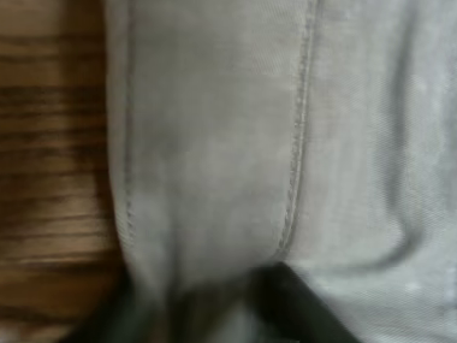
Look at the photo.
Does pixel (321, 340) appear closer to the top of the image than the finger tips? no
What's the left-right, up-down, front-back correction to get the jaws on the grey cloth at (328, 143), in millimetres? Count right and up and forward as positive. [33, 22, 28]
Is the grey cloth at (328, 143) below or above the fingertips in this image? above
